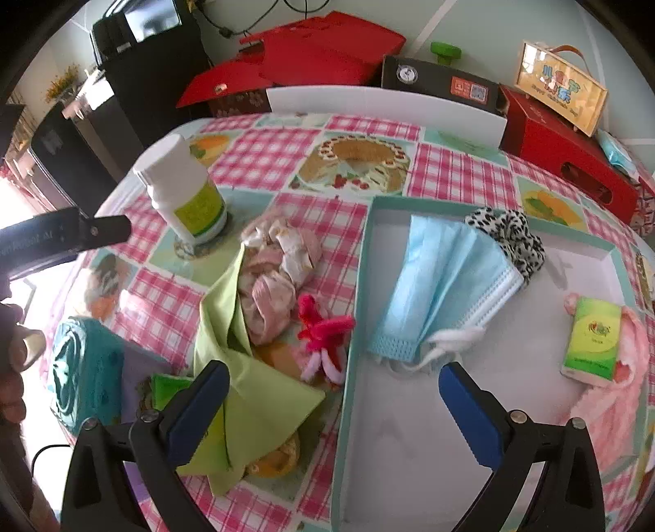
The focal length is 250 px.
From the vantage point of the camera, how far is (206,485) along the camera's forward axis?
12.4 centimetres

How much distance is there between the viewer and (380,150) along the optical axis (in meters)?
0.253

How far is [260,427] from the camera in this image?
0.120 meters

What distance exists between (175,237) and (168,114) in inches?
20.99

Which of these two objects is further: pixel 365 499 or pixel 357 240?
pixel 357 240

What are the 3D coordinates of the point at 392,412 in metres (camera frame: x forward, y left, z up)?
(0.139, -0.037, -0.076)

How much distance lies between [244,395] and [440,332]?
114 mm

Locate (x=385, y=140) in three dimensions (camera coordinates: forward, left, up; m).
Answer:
(0.260, -0.064, 0.177)

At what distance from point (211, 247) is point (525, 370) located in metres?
0.287

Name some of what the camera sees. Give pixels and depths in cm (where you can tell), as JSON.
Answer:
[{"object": "red-pink fuzzy toy", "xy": [323, 331], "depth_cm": 12.7}, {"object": "blue face mask", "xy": [442, 282], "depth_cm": 13.1}, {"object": "green tissue pack", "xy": [593, 335]}, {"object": "pink fluffy cloth", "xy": [614, 409]}, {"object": "teal-rimmed tray", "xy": [360, 278], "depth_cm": 15.3}, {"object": "green cloth", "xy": [245, 393], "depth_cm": 12.5}]

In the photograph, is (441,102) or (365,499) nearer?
(365,499)

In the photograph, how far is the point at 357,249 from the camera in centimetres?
20.0

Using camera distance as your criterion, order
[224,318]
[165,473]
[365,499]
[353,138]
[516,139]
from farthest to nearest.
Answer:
[516,139] > [353,138] > [224,318] > [365,499] > [165,473]

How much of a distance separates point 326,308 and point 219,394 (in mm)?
102

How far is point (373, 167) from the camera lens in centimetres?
24.3

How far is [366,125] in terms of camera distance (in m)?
0.280

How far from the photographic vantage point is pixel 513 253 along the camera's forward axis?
0.143m

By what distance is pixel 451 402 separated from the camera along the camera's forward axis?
0.291ft
